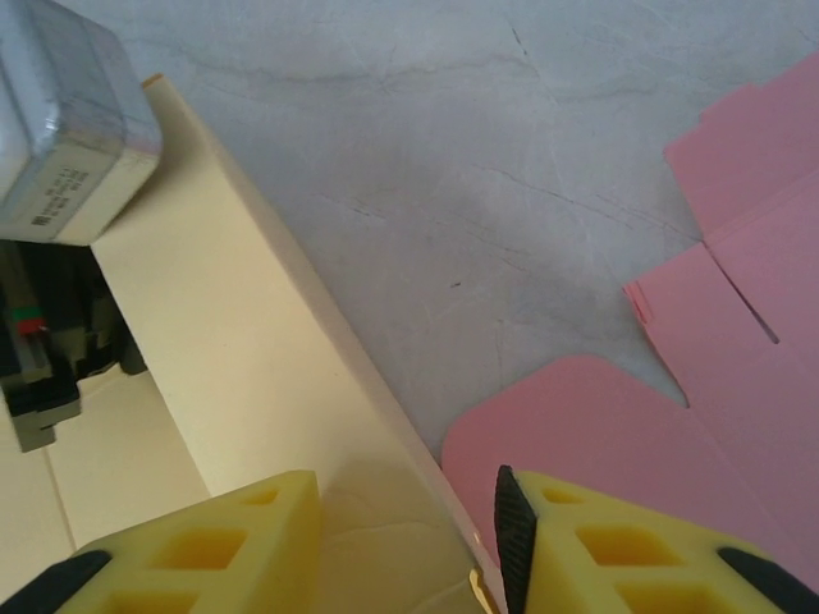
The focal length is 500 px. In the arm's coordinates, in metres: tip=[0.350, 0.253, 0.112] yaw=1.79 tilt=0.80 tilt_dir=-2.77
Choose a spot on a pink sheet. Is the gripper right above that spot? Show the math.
Pink sheet: pixel (726, 312)
Going straight down, the gripper lands at: (416, 497)
Error right in the image: about 0.105 m
Error up in the image: about 0.062 m
Image right, in the arm's axes = (cos(yaw), sin(yaw)) = (cos(1.79), sin(1.79)) = (-0.217, 0.976)
Image up, in the arm's axes = (-sin(yaw), cos(yaw)) = (-0.976, -0.217)
Move = error right * image right + error up * image up = 0.105 * (-0.217, 0.976) + 0.062 * (-0.976, -0.217) = (-0.083, 0.089) m
New position = tip + move = (0.350, 0.253) + (-0.083, 0.089) = (0.267, 0.342) m
Distance to move = sqrt((-0.083)^2 + 0.089^2) = 0.122 m
Lined up (within 0.02 m)? 0.122 >= 0.02, so no
